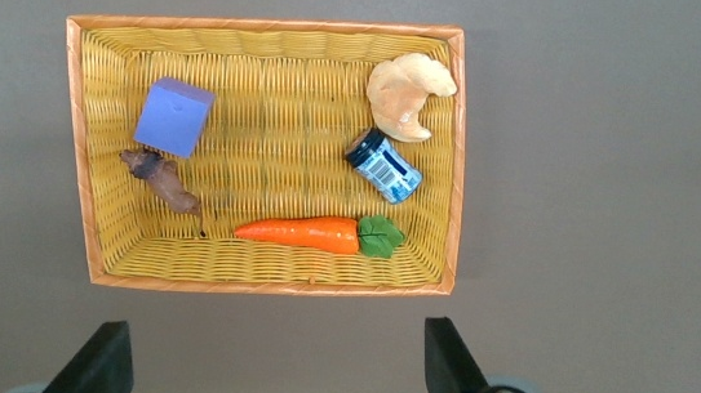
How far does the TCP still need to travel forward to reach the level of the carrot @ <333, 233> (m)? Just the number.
0.389

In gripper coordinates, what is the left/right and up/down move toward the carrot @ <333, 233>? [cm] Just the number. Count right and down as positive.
[3.8, 8.6]

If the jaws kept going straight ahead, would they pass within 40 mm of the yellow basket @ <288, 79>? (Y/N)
N.

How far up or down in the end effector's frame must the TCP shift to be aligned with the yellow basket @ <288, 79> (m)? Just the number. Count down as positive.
-0.087

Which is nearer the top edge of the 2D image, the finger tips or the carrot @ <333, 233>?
The carrot @ <333, 233>.

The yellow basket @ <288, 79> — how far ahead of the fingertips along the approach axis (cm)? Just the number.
40.8

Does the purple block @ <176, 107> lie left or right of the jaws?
left

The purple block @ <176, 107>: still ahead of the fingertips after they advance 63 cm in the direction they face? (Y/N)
N.

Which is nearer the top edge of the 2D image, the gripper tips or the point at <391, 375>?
The gripper tips.

